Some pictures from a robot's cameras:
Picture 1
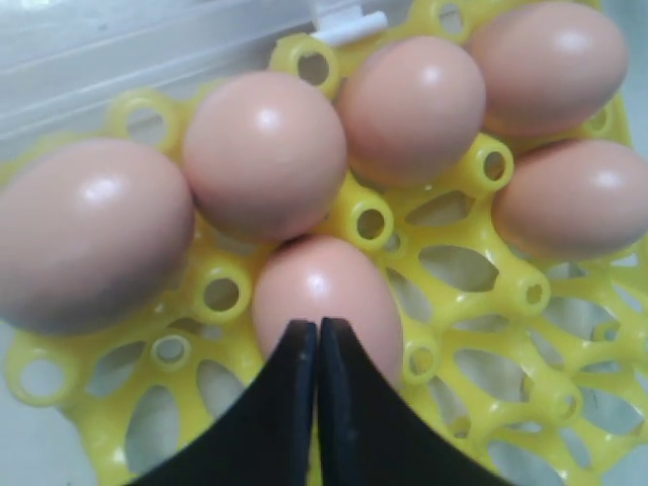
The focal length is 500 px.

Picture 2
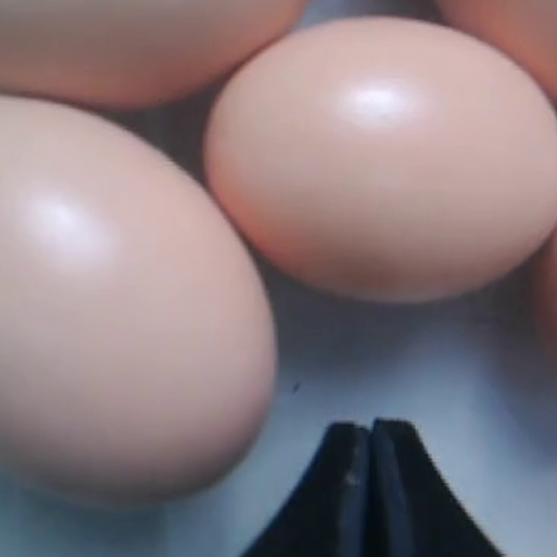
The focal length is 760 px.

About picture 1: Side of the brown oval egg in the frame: left.
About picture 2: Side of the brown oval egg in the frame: left.
